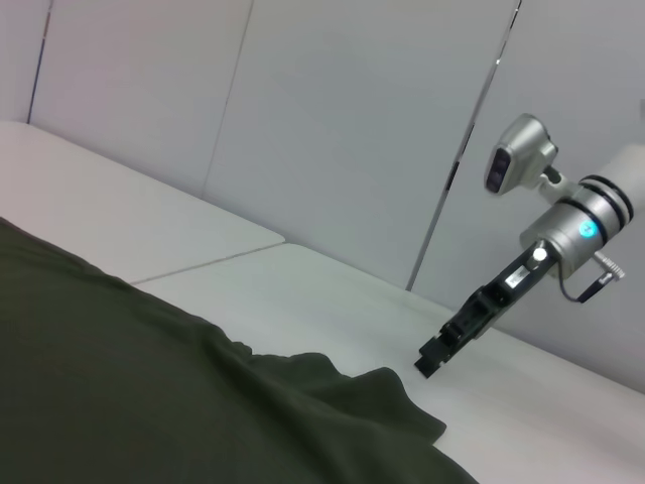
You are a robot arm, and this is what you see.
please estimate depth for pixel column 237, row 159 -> Estimated at 95.7cm.
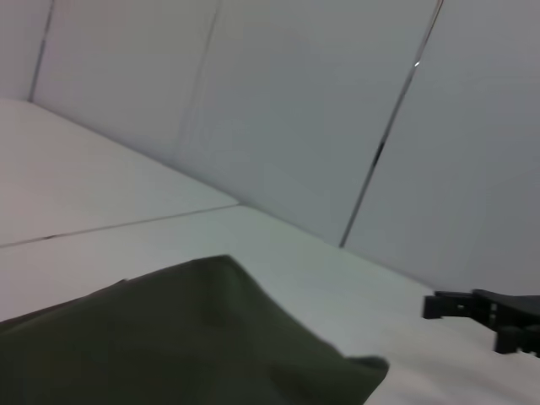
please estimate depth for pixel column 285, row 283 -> Estimated at 63.6cm.
